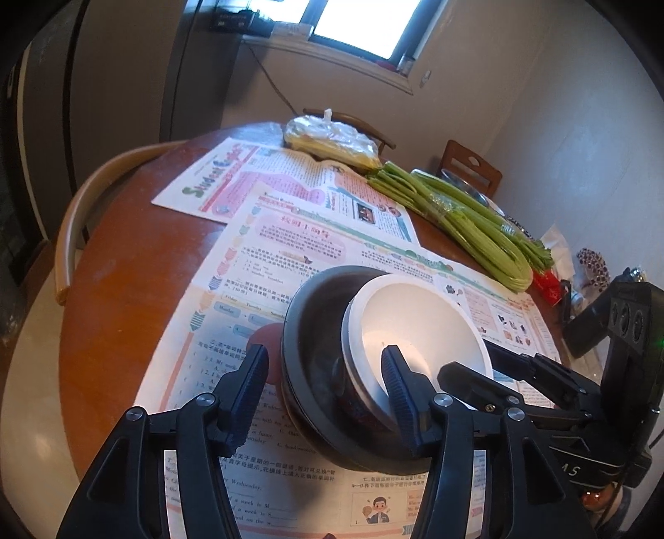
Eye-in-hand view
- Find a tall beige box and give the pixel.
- No tall beige box visible.
- From where this photo was taken, how far away is the point at (x=467, y=385)? No need to be exact. Spell it out.
- One hundred twenty-two millimetres.
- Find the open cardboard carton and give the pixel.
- No open cardboard carton in this image.
- Quick sanity check: the white bowl more than 280 millimetres out from the camera?
- No.
- How far off is the point at (x=496, y=361) from whoever took this picture? No need to be exact. Spell it out.
- One hundred sixty-one millimetres.
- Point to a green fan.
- Green fan not found.
